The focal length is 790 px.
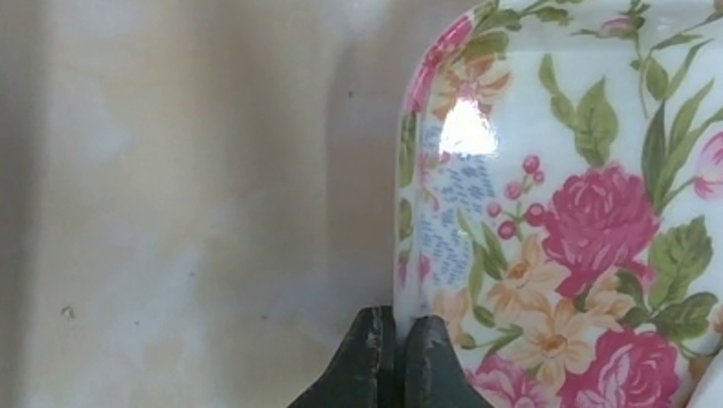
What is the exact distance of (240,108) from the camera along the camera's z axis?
13.6cm

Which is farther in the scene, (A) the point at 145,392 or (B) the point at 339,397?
(A) the point at 145,392

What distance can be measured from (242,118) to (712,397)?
12.1 centimetres

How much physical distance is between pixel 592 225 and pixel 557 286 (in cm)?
1.4

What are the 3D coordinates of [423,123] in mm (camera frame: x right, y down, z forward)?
(12, -15, 145)

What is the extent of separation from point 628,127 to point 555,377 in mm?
54

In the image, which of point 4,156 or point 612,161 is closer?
point 4,156

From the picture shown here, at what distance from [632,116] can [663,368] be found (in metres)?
0.058

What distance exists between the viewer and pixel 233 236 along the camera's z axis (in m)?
0.141

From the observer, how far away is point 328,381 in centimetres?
10.5

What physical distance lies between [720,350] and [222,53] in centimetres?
12.6

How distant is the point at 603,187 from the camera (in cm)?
15.6

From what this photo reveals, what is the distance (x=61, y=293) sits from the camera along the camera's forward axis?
0.443 ft

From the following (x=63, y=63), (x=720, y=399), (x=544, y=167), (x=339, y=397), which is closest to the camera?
(x=339, y=397)

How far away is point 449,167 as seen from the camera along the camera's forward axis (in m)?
0.148

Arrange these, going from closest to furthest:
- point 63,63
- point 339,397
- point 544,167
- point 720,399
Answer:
1. point 339,397
2. point 63,63
3. point 544,167
4. point 720,399

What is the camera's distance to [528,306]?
0.159 metres

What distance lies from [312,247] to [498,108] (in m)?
0.043

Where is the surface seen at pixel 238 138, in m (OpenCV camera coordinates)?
(-0.021, -0.011, 0.137)

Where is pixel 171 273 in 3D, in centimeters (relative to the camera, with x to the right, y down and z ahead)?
(-3.3, 1.2, 13.9)

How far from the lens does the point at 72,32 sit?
0.415 feet

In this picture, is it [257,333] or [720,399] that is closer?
[257,333]

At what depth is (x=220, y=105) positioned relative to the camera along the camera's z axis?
0.135 m
